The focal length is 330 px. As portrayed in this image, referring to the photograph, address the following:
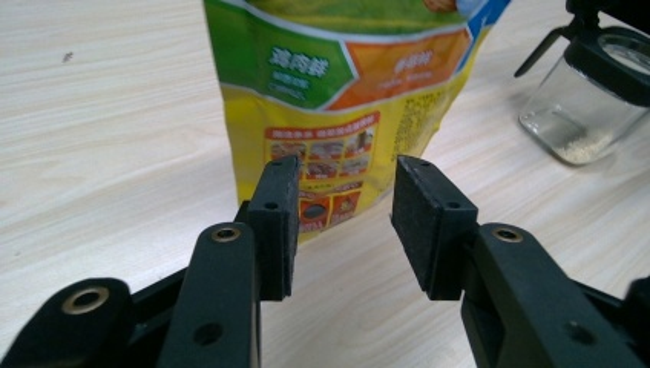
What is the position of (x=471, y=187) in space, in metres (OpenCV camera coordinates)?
(0.111, 0.003, 0.253)

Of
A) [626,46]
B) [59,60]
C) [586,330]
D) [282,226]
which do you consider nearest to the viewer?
[586,330]

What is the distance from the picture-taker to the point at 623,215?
0.256 meters

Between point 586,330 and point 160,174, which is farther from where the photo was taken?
point 160,174

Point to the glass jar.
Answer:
[590,100]

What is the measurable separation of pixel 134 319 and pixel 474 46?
16.3 cm

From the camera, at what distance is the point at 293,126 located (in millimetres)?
128

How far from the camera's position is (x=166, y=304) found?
6.9 cm

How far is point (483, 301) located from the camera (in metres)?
0.074

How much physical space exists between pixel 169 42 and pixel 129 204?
0.187m

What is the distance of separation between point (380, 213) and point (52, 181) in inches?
8.40

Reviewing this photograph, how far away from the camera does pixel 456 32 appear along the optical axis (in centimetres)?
12.8

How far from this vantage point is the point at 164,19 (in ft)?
1.115

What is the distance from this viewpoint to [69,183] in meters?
0.211

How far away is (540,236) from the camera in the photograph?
23.3 cm

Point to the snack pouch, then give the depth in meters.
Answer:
[338,100], 0.123 meters

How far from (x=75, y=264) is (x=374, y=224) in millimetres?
175

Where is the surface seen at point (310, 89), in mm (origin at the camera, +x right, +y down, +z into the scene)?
(-5, -33, 115)
